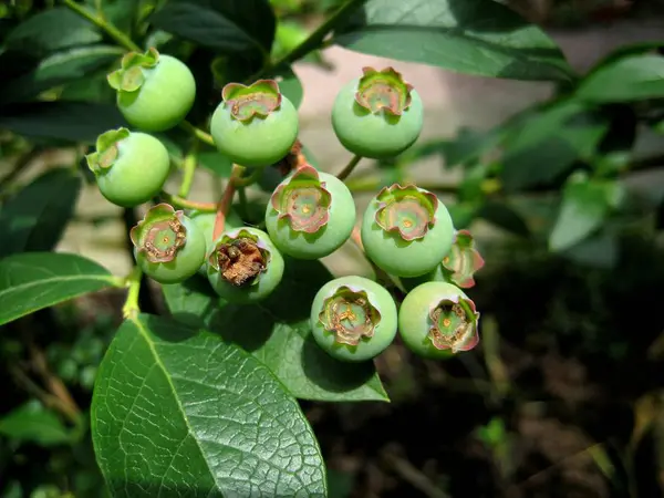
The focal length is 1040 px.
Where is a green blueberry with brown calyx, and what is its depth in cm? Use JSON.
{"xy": [310, 214], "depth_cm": 12.0}
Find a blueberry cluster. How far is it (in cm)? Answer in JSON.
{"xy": [296, 208], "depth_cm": 12.0}
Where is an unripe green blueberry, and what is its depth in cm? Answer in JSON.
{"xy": [406, 230], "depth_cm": 12.1}
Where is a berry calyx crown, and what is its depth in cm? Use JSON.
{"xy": [303, 200], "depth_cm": 12.1}
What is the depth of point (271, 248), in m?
0.12
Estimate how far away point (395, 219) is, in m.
0.12
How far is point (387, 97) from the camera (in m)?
0.12
